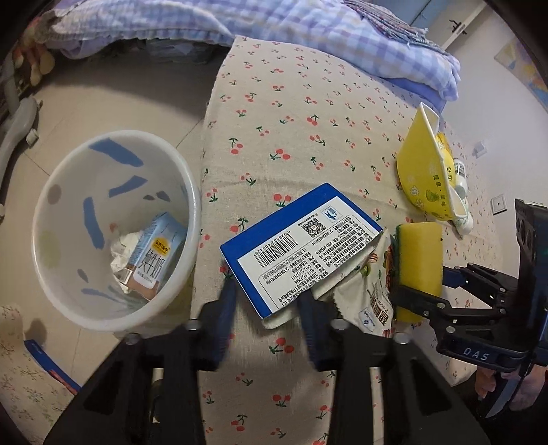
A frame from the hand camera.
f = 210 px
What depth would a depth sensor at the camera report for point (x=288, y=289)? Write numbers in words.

four inches

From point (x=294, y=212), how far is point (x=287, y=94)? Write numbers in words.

seven inches

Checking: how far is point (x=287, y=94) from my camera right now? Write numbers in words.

eight inches

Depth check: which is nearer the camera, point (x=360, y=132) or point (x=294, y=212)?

point (x=294, y=212)

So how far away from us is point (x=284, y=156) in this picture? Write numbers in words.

seven inches

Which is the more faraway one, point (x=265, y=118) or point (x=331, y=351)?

point (x=265, y=118)

